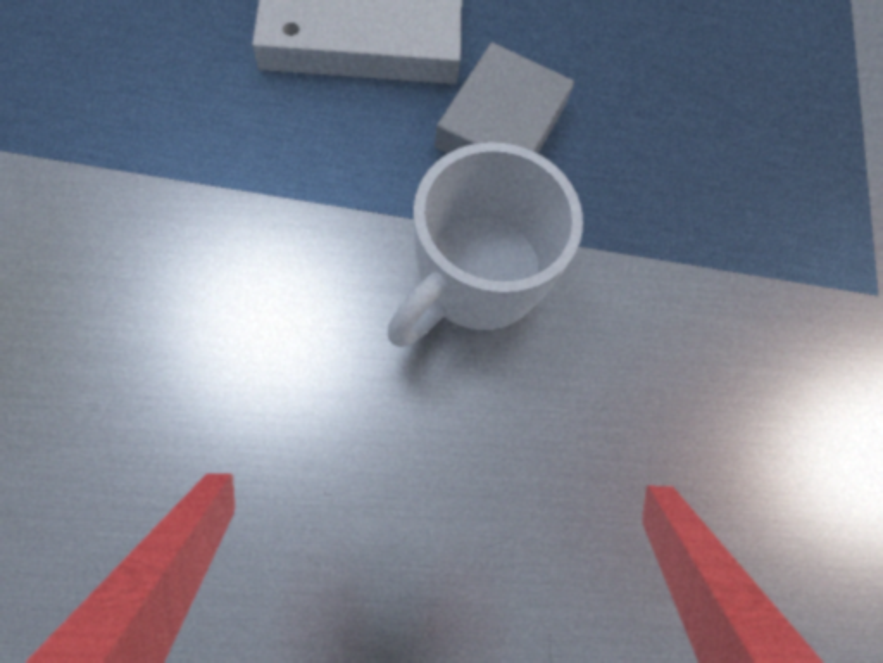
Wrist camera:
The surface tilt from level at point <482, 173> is 87 deg.
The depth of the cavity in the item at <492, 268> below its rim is 2 inches.
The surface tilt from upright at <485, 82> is 90 deg.
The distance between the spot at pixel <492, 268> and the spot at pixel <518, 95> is 4 inches.
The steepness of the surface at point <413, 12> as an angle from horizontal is 0 deg.
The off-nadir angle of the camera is 21 deg.
